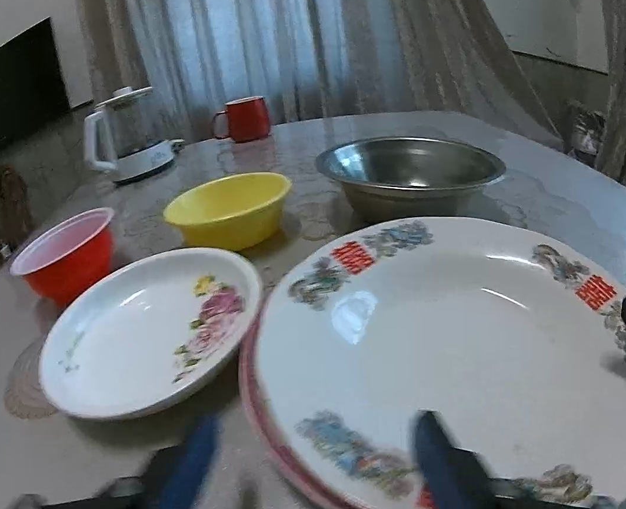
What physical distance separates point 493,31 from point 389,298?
2035 millimetres

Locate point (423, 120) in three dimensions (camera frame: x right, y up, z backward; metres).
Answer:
(0.241, 0.304, -0.740)

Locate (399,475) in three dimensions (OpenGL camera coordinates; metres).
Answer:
(0.028, -0.067, -0.095)

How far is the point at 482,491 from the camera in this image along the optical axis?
6.1 cm

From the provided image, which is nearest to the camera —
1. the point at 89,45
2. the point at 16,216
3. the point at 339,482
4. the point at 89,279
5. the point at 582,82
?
the point at 339,482

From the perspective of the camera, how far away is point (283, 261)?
28.5 centimetres

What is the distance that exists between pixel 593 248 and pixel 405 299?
0.220 meters

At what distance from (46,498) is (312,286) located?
7.46 inches

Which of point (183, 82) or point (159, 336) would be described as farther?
point (183, 82)

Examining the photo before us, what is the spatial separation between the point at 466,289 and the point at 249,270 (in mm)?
133

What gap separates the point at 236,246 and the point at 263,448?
182mm

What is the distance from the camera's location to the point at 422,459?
0.087 metres

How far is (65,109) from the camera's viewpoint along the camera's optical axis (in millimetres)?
1554

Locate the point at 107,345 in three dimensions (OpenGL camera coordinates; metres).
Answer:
(-0.140, -0.056, -0.210)

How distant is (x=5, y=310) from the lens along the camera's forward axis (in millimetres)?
296

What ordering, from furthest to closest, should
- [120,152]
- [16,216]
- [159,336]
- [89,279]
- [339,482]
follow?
[16,216] > [120,152] > [89,279] > [159,336] > [339,482]

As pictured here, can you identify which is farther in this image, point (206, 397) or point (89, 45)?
point (89, 45)

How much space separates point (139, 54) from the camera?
4.904 feet

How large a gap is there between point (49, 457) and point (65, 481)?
0.025m

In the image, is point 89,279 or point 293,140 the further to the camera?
point 293,140

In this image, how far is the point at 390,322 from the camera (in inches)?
7.47

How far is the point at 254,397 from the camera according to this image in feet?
0.427

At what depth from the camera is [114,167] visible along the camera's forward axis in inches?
22.59
